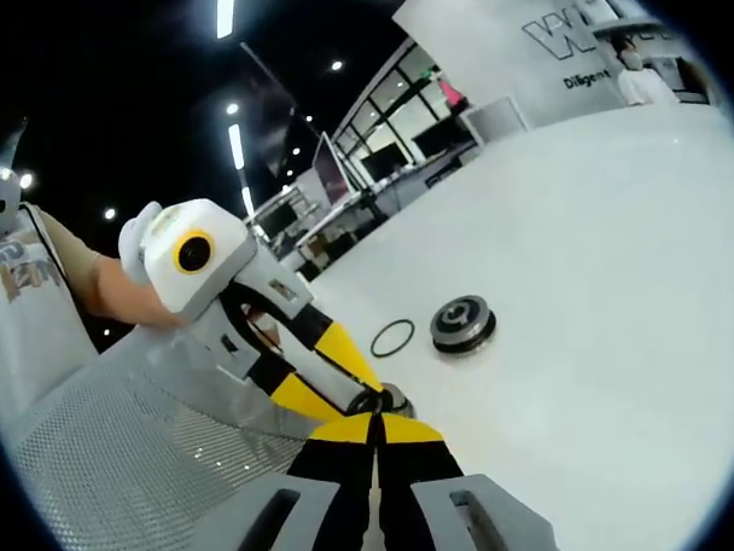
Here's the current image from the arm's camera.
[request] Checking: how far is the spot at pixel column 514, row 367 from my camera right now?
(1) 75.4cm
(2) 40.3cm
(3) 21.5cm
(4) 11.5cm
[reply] (4)
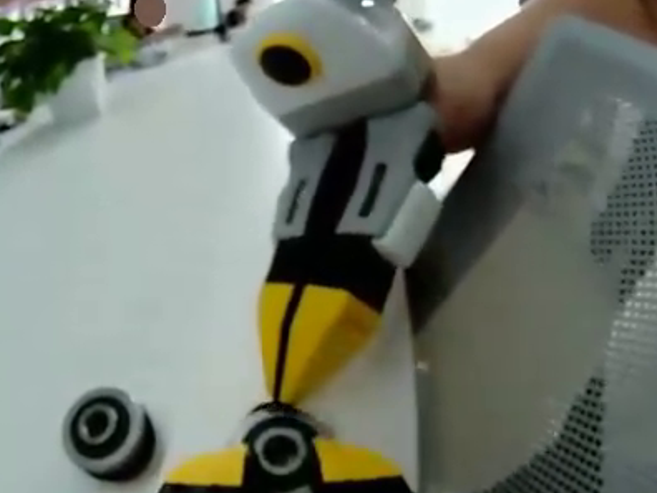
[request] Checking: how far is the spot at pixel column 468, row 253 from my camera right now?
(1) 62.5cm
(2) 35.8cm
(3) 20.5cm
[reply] (3)
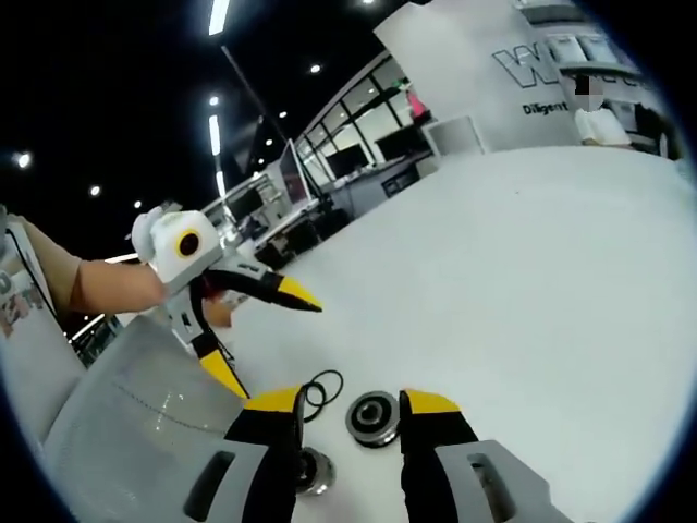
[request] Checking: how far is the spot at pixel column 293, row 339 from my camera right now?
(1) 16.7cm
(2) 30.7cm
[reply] (2)
